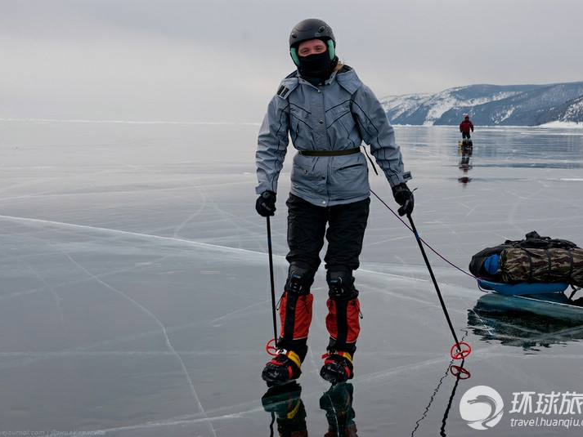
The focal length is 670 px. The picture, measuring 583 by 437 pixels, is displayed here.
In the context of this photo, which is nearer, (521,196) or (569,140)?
(521,196)

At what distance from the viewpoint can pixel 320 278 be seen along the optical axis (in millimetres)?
6284

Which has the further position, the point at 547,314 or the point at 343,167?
the point at 547,314

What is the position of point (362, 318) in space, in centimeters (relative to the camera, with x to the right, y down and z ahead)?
(52, 73, 488)

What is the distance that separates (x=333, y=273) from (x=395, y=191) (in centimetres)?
65

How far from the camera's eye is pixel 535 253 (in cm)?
587

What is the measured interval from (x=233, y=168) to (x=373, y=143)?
619 inches

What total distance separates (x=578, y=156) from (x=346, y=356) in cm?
2494

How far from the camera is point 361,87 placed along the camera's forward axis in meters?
3.97

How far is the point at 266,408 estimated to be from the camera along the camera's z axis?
3.39 metres

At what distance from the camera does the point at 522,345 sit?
14.4 ft

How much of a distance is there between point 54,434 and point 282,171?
16.0 meters

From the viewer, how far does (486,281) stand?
5903 mm

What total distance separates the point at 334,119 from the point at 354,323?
1220 mm

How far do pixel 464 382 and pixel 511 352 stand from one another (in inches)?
26.6

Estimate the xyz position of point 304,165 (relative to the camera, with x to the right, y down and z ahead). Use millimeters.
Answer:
(79, -320, 4059)

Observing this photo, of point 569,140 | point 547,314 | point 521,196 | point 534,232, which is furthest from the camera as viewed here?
point 569,140

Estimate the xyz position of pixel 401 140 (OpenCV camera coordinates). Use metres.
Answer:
(7.68, -5.41, 46.95)

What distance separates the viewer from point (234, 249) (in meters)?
7.47

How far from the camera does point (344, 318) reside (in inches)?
158

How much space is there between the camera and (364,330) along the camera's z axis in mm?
4634

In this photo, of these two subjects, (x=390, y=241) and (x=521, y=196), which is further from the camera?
(x=521, y=196)

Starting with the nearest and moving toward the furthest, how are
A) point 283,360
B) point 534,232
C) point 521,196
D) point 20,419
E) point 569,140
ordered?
1. point 20,419
2. point 283,360
3. point 534,232
4. point 521,196
5. point 569,140
